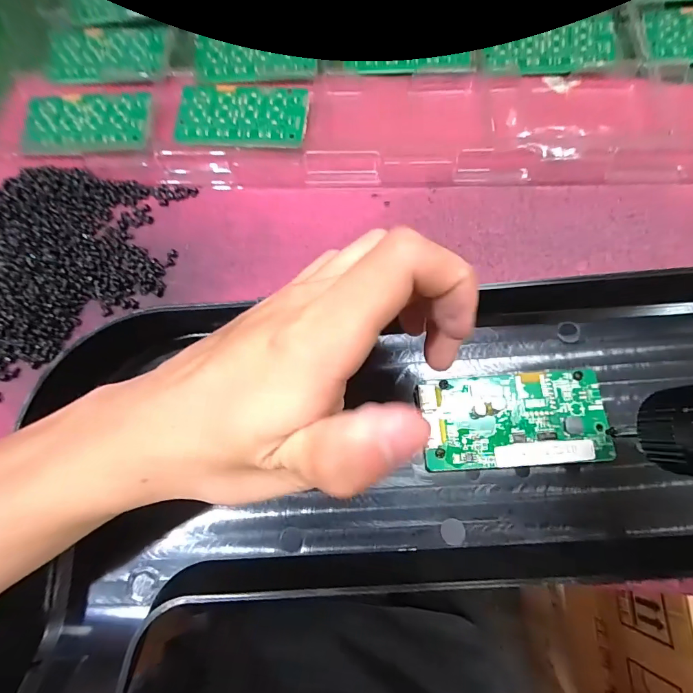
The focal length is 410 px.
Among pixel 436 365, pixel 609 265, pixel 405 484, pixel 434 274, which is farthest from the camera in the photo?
pixel 609 265

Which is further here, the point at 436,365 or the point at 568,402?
the point at 568,402

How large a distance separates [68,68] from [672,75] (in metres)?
0.449

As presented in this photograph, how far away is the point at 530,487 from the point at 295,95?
11.58 inches

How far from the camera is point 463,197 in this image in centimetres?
27.3

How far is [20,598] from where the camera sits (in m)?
0.187

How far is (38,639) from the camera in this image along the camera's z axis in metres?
0.193

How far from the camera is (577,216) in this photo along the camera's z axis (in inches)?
10.47

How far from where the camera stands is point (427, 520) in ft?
0.686

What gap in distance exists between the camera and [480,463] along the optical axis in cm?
20.9

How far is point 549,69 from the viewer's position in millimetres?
301

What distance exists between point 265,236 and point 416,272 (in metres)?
0.173

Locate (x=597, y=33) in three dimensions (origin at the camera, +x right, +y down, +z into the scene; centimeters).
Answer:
(18.6, -23.2, 30.2)

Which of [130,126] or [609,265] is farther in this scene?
[130,126]

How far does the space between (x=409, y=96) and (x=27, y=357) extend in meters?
0.307

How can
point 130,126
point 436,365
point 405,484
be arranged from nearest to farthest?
point 436,365, point 405,484, point 130,126

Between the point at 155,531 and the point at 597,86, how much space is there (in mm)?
420

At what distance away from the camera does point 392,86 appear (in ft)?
0.981

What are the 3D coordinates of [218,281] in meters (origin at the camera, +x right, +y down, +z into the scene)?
(-0.081, -0.041, 0.255)

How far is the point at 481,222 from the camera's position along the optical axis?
10.54 inches

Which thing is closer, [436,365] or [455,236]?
[436,365]

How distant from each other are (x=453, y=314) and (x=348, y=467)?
0.200ft

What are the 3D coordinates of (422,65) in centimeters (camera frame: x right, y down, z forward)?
(5.7, -21.0, 30.3)
